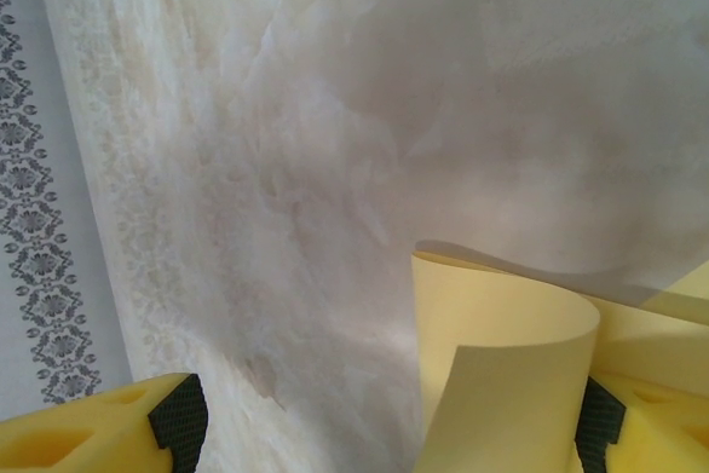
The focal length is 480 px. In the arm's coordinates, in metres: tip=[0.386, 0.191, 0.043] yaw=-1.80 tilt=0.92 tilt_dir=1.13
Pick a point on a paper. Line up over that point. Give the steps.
Paper: at (508, 370)
Where the gripper would land: (479, 351)
Error right in the image ≈ 0.020 m
Error up in the image ≈ 0.012 m, after correcting for the viewing angle (in raw pixels, the point is below the landing spot)
Image right, in the arm's axes = (cos(yaw), sin(yaw)) = (cos(-1.80), sin(-1.80)) = (-0.227, -0.974)
Image up, in the arm's axes = (-sin(yaw), cos(yaw)) = (0.974, -0.227)
Move = error right · image right + error up · image up = 0.020 · (-0.227, -0.974) + 0.012 · (0.974, -0.227) = (0.007, -0.022) m
New position = tip + move = (0.386, 0.191) + (0.007, -0.022) = (0.393, 0.169) m
Length of the move = √(0.007² + (-0.022)²) = 0.023 m
Lined up already (within 0.02 m)? 0.023 ≥ 0.02, so no
